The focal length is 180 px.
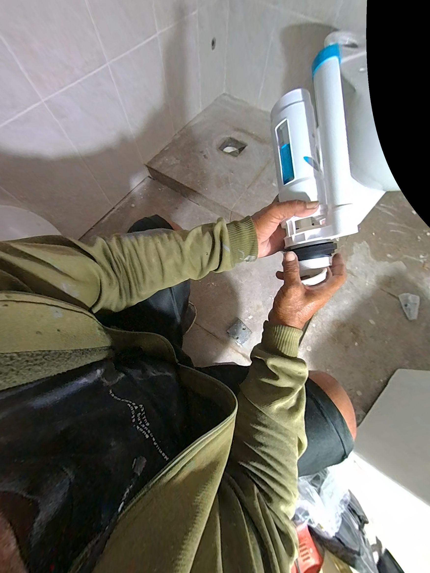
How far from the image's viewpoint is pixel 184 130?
0.999 metres

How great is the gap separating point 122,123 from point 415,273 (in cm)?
132.2

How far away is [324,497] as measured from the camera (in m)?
0.407

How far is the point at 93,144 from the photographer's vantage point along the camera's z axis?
0.671 meters

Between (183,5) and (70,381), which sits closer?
(70,381)

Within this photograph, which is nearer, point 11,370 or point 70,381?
point 11,370

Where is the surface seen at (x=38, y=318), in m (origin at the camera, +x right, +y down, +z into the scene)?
(-0.152, 0.027, 0.157)

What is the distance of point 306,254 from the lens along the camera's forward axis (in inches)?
12.05

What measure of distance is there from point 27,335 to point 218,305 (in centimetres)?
64.0

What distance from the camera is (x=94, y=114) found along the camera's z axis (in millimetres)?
625

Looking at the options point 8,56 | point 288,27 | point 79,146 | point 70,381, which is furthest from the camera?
point 288,27

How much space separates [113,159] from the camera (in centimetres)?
76.4

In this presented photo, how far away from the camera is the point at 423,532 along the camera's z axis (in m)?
0.508

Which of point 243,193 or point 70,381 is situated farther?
point 243,193

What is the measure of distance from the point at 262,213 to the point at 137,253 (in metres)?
0.213

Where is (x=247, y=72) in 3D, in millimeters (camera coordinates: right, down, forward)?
(185, -1221, 1045)

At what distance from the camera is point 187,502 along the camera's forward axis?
14.9cm

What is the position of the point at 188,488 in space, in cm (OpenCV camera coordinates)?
(-2.3, 17.5, 15.9)

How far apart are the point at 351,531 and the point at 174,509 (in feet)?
1.871

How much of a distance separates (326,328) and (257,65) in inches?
53.81

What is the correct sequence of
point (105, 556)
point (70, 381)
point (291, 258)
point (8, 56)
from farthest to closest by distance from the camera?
point (8, 56) → point (291, 258) → point (70, 381) → point (105, 556)

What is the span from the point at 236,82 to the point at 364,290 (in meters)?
1.389

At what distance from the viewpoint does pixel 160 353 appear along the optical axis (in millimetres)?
334
